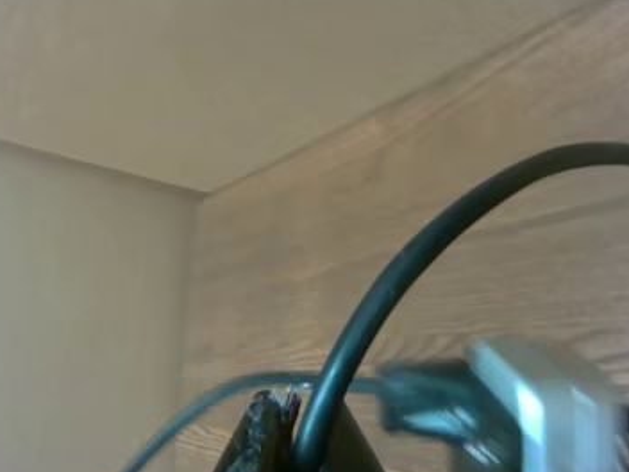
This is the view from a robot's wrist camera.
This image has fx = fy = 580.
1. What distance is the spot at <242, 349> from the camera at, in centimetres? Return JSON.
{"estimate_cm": 83.6}
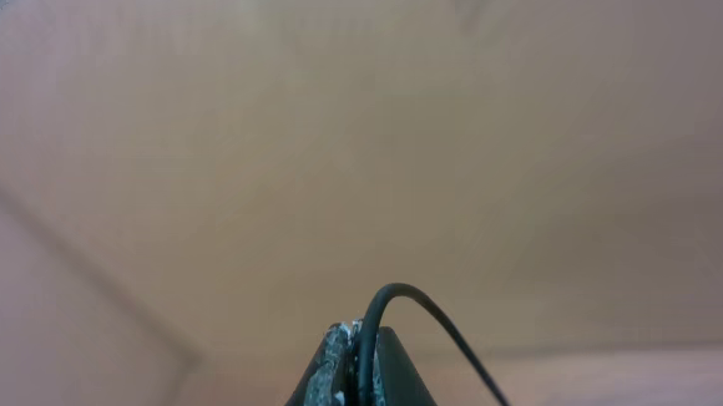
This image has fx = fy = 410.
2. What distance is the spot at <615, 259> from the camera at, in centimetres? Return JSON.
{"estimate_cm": 46.6}
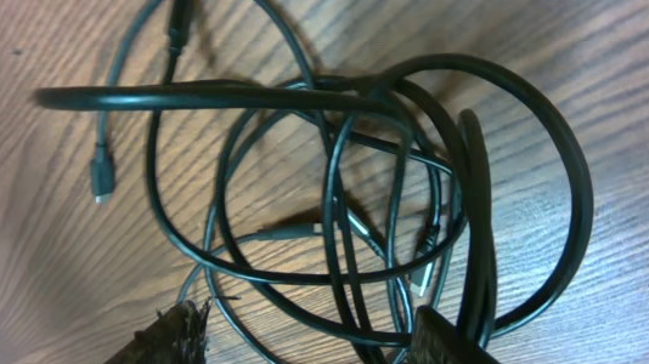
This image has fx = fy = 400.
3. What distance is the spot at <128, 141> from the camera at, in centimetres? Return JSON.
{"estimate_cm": 22.1}
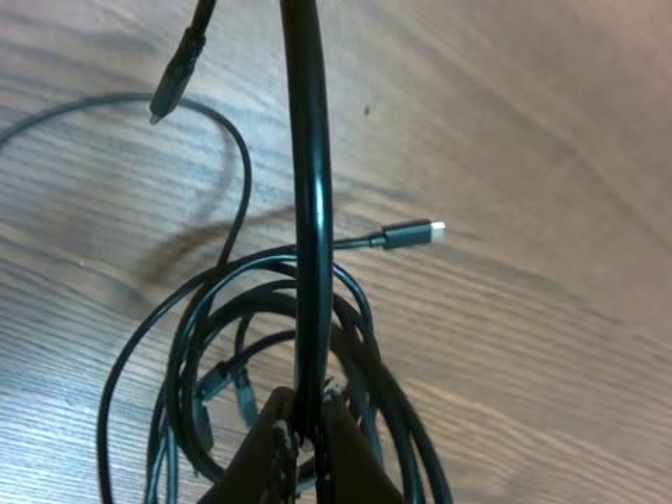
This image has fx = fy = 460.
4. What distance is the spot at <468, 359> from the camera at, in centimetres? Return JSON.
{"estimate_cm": 36.9}
